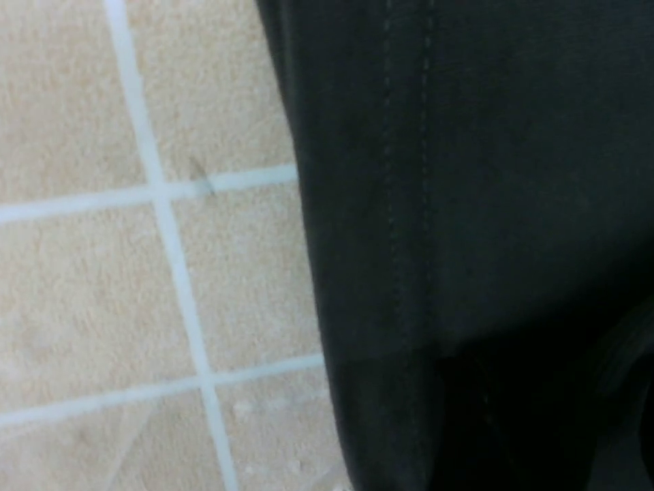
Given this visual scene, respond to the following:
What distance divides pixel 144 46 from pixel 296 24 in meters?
0.022

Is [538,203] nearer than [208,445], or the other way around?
[538,203]

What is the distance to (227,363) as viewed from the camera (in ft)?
0.391

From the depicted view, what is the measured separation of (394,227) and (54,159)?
55mm

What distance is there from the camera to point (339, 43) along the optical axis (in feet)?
0.294

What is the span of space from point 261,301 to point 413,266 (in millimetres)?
30

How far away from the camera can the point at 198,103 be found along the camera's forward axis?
3.79 inches

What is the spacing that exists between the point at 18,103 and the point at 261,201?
0.128 feet

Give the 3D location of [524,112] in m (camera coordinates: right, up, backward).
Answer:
(0.031, 0.021, -0.097)

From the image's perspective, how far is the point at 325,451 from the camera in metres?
0.134

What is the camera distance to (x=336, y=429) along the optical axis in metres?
0.132

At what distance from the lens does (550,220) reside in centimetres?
10.4

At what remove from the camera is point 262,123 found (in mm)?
99

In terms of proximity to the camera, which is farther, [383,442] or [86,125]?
[383,442]

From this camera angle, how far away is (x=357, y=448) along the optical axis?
119 mm

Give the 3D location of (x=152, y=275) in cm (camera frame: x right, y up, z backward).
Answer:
(-3.0, -0.5, -10.8)

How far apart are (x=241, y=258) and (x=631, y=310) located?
71mm

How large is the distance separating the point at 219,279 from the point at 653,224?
0.252ft

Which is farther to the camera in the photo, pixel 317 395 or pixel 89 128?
pixel 317 395

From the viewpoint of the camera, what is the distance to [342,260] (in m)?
0.102

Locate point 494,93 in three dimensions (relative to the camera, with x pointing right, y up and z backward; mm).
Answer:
(26, 23, -95)
